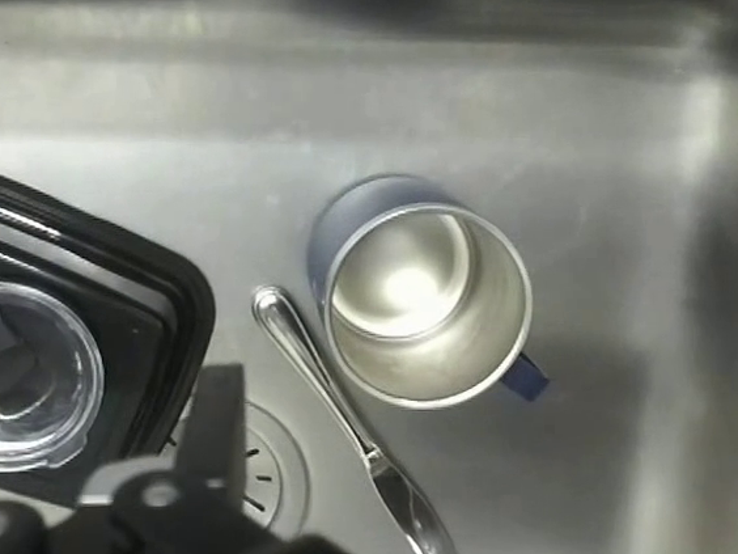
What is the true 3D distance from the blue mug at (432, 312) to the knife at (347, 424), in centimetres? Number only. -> 8
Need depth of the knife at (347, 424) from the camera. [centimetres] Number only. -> 51
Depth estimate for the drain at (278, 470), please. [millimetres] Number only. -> 514
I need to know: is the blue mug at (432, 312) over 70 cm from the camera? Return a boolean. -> False
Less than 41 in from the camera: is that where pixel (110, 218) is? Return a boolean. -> True
